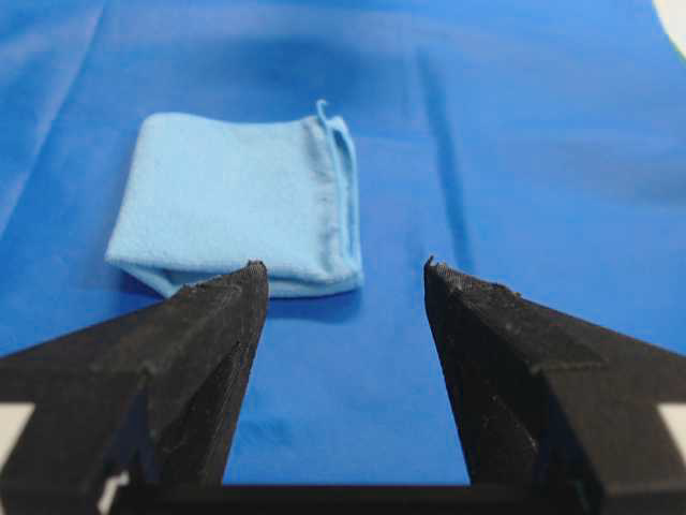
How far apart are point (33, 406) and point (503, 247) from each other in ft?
1.21

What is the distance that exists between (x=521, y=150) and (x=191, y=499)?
44.8 cm

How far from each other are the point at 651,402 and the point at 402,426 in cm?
26.3

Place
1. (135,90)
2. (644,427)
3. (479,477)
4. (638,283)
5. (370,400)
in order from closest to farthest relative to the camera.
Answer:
(644,427) < (479,477) < (370,400) < (638,283) < (135,90)

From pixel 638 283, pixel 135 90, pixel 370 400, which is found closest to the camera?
pixel 370 400

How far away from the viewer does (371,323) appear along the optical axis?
0.38 m

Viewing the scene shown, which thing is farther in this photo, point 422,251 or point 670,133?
point 670,133

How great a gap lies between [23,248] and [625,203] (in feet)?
1.27

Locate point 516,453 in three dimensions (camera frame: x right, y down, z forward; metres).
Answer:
(0.033, 0.036, 0.123)

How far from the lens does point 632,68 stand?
579 millimetres

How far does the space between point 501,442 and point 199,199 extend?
0.31 m

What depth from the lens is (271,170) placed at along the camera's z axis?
0.45 meters

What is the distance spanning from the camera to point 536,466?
92mm

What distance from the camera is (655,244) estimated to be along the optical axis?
0.44m

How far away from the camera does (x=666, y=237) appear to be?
44.2cm

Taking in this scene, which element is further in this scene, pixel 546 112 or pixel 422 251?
pixel 546 112

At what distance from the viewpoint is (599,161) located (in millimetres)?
490

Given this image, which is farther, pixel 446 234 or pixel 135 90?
pixel 135 90

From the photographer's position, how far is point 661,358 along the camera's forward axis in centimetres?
9.4

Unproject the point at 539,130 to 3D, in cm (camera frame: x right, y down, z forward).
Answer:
(15.6, -9.2, 51.1)

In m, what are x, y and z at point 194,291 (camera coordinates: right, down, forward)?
(-0.027, 0.008, 0.136)

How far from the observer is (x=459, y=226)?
0.44 m

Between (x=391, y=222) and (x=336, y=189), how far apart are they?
1.64 inches
